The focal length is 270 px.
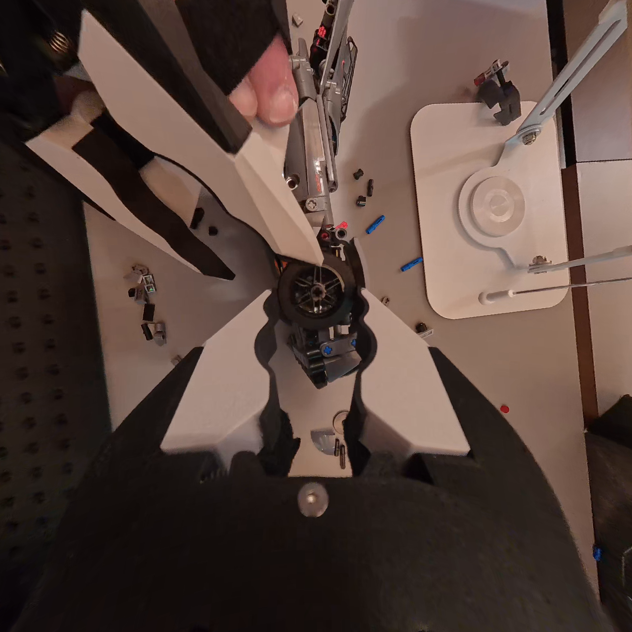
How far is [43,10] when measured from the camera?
0.208ft

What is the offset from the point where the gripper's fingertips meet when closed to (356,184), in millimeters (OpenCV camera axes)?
(41, -121, 123)

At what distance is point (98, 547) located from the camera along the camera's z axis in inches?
1.82

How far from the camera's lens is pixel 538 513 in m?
0.05

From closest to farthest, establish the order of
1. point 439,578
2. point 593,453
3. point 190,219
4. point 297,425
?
point 439,578 → point 190,219 → point 297,425 → point 593,453

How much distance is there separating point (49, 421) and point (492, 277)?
44.4 centimetres

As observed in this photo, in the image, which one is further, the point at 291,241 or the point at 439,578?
the point at 291,241

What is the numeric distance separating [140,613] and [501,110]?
0.41 metres

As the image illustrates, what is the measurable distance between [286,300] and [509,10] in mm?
426

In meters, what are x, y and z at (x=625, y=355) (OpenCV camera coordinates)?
(0.364, 0.046, 0.312)

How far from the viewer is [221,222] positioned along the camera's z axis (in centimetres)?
26.0

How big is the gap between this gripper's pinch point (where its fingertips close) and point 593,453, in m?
0.38

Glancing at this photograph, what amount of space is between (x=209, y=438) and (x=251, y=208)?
79mm

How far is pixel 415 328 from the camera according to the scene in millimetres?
284

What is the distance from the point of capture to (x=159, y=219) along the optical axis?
0.13 meters

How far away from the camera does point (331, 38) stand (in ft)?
0.53

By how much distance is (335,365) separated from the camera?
0.16 metres

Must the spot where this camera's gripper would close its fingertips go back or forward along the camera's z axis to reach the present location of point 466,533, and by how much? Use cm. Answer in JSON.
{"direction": "back", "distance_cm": 10.7}

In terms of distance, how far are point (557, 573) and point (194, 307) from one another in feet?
0.89

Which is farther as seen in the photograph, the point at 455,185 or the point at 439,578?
the point at 455,185

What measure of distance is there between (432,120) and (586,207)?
0.21m

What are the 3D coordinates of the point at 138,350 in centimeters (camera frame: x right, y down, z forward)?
(-16.9, 3.3, 25.2)

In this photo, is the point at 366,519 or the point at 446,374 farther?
the point at 446,374

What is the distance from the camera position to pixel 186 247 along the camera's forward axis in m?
0.15

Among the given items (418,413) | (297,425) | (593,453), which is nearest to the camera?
(418,413)

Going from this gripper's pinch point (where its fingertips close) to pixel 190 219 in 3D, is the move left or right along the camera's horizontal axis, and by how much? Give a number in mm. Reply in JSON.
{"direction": "left", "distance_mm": 73}

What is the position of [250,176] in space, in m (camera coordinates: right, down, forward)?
(-0.022, -0.047, 0.090)
